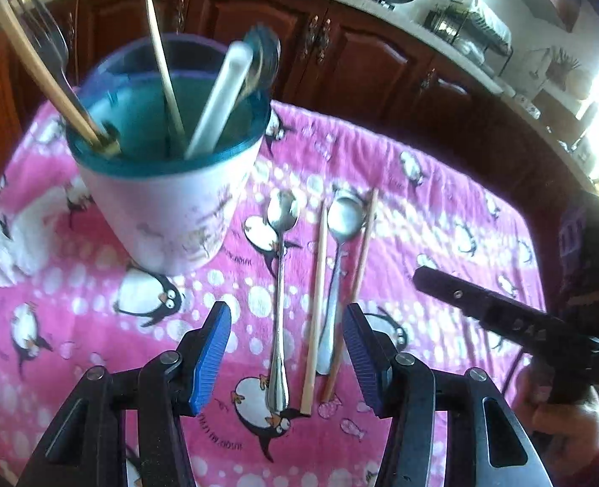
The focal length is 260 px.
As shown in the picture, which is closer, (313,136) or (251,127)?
(251,127)

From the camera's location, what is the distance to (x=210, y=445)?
119mm

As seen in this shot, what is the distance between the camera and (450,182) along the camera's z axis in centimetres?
33.1

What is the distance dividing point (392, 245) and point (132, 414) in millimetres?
284

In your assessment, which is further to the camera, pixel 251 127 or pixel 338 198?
pixel 338 198

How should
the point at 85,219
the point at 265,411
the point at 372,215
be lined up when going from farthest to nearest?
the point at 372,215 > the point at 85,219 > the point at 265,411

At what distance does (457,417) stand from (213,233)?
162mm

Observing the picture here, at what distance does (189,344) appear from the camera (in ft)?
0.272

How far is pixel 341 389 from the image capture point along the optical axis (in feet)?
0.553

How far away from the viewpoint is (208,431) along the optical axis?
0.407ft

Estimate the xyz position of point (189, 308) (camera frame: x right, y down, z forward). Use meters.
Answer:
(-0.078, 0.046, 0.170)

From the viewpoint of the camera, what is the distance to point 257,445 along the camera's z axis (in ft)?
0.419

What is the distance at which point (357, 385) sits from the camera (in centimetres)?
17.4

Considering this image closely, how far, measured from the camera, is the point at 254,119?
0.132 meters

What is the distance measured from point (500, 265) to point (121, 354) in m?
0.499

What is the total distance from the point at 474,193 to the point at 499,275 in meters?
0.137

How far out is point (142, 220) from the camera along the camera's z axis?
115 mm

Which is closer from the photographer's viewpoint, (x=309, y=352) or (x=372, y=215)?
(x=309, y=352)

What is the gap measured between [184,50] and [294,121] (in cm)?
16.0

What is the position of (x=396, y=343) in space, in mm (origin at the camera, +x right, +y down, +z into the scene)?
(86, 87, 205)

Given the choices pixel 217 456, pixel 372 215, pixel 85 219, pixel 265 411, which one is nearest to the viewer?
pixel 217 456

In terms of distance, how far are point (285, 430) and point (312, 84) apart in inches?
35.01

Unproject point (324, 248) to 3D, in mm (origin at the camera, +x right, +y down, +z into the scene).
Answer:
(23, 4, 237)
